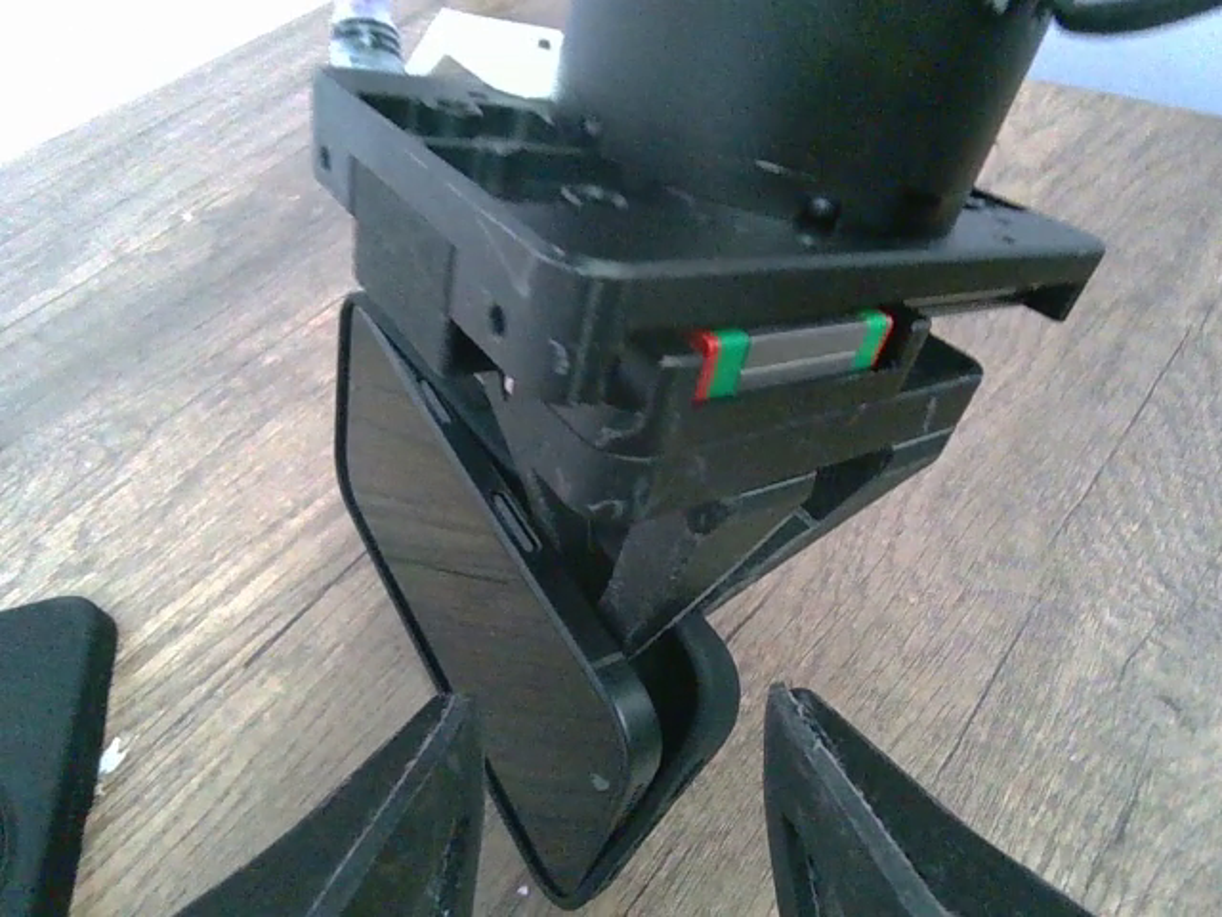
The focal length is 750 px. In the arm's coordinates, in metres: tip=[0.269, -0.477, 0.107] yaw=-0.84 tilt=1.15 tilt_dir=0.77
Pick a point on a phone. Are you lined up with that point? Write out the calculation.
Phone: pixel (506, 631)
Spot straight below the gripper: (651, 856)
Error right in the picture ≈ -0.028 m
Error up in the picture ≈ 0.040 m
Picture right, in the arm's axes = (cos(yaw), sin(yaw)) = (cos(-0.84), sin(-0.84)) = (0.667, -0.745)
Picture up, in the arm's axes = (-sin(yaw), cos(yaw)) = (0.745, 0.667)
Move = error right × picture right + error up × picture up = -0.028 × (0.667, -0.745) + 0.040 × (0.745, 0.667) = (0.011, 0.048) m
New position = tip + move = (0.269, -0.477) + (0.011, 0.048) = (0.280, -0.429) m
Distance to move = √(0.011² + 0.048²) = 0.049 m
Lined up (within 0.02 m)? 0.049 ≥ 0.02, so no
